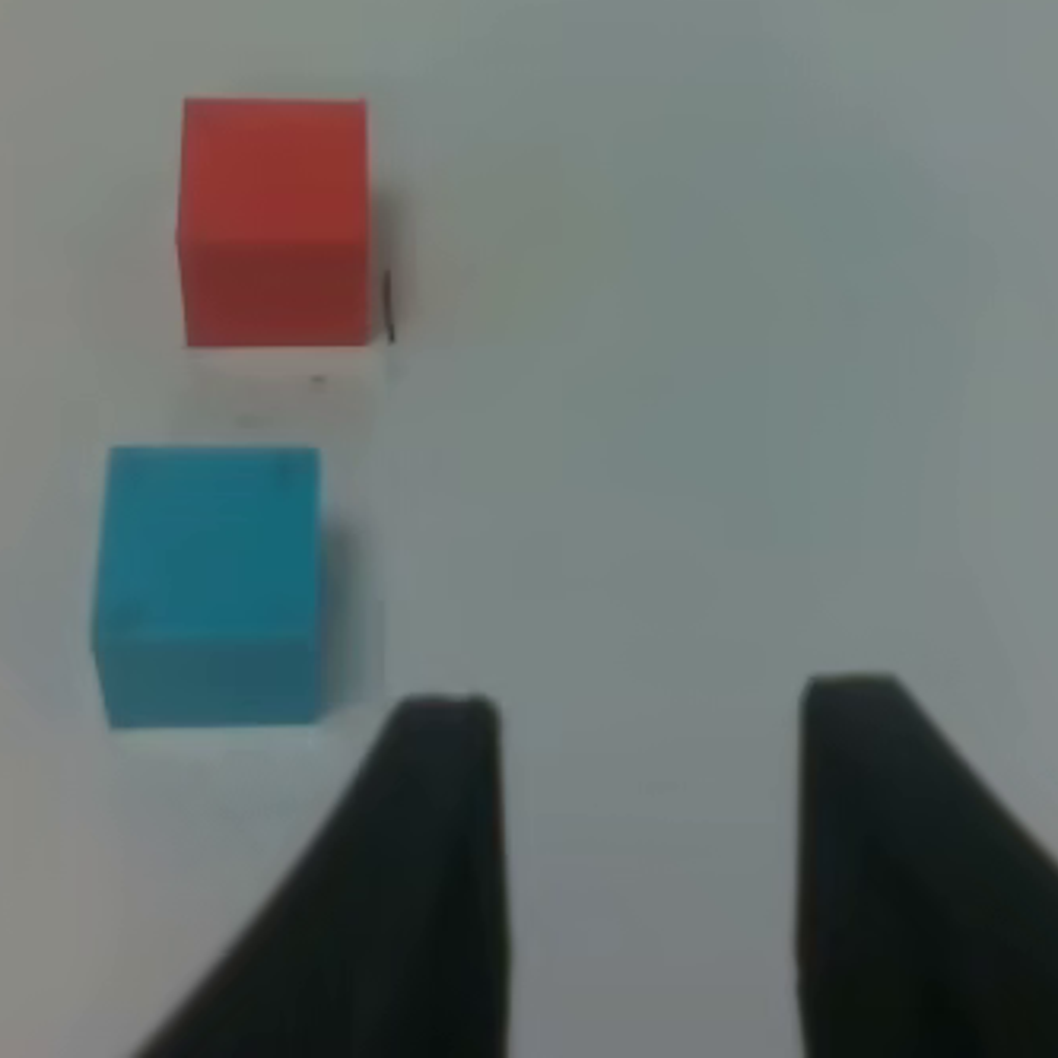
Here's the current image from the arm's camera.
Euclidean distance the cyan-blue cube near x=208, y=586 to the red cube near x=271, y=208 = 9 cm
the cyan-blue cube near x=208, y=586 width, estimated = 4 cm
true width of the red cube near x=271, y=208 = 4 cm
